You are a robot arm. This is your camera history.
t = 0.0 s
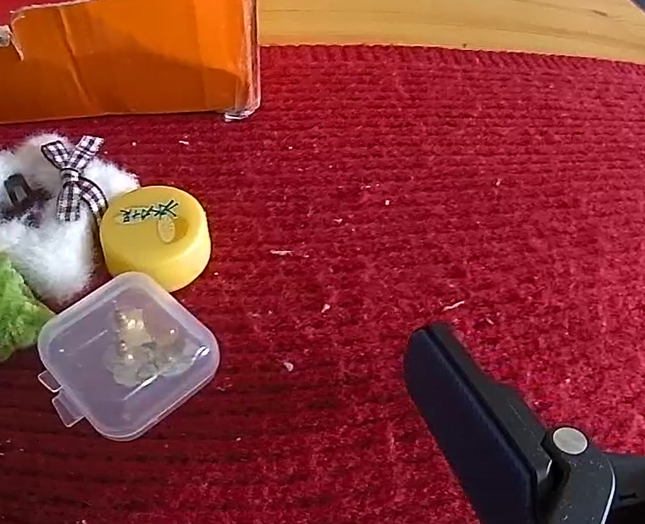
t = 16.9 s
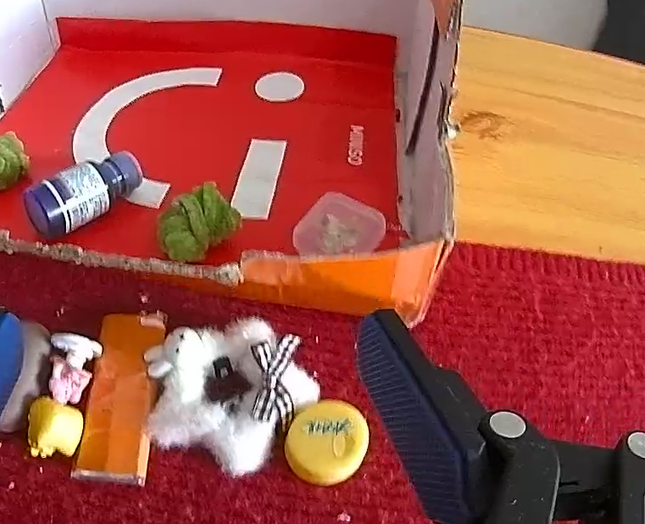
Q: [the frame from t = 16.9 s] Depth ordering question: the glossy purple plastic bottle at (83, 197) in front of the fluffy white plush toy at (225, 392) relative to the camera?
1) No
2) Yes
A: 1
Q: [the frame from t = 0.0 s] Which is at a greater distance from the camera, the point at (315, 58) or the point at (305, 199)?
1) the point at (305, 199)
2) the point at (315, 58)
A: 2
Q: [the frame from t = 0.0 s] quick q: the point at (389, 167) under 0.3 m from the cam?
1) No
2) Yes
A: 2
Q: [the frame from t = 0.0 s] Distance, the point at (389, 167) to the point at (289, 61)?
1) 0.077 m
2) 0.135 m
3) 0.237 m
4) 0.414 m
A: 1
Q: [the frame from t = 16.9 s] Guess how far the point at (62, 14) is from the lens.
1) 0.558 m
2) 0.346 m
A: 2
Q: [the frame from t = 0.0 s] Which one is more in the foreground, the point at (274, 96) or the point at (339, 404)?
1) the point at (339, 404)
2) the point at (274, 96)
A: 1
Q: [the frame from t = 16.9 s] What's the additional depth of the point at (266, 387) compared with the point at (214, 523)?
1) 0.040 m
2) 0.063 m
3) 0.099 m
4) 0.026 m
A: 4
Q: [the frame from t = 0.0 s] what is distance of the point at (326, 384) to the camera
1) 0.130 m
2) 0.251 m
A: 1
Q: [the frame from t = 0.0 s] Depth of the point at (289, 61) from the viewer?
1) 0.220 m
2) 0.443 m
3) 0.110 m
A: 1
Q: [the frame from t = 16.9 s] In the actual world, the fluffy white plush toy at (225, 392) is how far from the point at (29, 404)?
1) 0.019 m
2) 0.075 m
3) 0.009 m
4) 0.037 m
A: 2
